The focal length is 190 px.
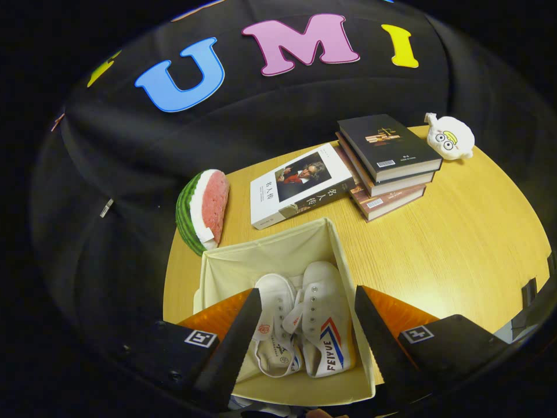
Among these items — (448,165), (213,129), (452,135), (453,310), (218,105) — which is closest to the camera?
(453,310)

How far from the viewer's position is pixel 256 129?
0.656 m

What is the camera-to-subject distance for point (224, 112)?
0.582 metres

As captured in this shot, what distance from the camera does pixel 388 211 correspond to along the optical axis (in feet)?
1.218

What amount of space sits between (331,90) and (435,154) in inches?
18.40

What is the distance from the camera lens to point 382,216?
0.379 m

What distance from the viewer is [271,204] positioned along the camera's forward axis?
45.7cm

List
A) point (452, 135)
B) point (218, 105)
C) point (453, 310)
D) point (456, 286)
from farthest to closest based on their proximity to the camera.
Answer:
point (218, 105)
point (452, 135)
point (456, 286)
point (453, 310)

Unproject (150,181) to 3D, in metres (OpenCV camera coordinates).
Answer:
(-0.596, -0.148, 0.725)

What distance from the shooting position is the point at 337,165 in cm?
41.9

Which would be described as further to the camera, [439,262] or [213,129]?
[213,129]

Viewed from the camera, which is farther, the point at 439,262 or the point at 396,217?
the point at 396,217

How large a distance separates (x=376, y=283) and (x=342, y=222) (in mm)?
175

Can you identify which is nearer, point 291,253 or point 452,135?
point 291,253

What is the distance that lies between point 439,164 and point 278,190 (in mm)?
389

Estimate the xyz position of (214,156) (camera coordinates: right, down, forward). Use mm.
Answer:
(-262, -241, 716)

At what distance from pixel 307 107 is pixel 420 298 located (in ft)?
2.395

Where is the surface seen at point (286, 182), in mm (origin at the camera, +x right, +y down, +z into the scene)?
(19, -76, 476)

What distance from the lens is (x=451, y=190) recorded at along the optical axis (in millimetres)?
335

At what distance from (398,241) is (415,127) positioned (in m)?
0.609

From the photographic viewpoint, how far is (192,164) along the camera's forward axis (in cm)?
72.3

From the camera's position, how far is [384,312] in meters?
0.086

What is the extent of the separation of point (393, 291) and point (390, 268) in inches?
2.12
